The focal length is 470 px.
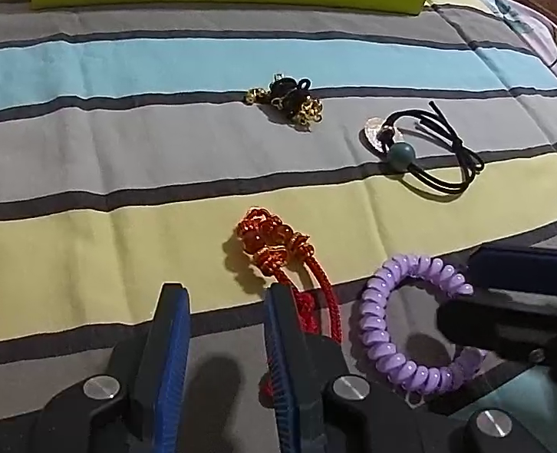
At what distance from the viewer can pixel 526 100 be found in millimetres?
291

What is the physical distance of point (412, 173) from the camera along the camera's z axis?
20.9cm

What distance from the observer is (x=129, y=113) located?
187mm

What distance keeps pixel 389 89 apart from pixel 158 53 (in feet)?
0.415

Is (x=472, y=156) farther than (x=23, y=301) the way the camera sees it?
Yes

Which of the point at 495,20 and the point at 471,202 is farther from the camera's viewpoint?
the point at 495,20

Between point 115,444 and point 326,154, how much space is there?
15.7 cm

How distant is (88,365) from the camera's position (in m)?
0.124

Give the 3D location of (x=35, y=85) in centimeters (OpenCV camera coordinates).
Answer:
(-10.6, -6.0, 18.1)

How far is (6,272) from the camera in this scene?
13.2 cm

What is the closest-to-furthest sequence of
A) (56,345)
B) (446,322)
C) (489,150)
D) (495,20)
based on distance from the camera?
(56,345) → (446,322) → (489,150) → (495,20)

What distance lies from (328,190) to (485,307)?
8.0 cm

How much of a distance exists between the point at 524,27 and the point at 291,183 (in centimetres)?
51.6

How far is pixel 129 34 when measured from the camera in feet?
0.719

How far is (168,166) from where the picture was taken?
176 millimetres

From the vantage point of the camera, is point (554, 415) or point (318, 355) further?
point (554, 415)

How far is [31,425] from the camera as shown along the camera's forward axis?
7.1 cm

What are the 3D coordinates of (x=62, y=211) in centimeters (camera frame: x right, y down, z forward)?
(-7.4, -0.4, 15.1)

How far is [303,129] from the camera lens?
0.211m

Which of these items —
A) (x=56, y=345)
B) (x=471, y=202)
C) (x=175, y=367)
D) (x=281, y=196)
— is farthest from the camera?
(x=471, y=202)

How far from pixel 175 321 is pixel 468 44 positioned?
0.316 metres

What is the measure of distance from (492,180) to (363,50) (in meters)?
0.111

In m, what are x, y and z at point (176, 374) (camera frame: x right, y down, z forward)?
(-0.020, 0.031, 0.093)
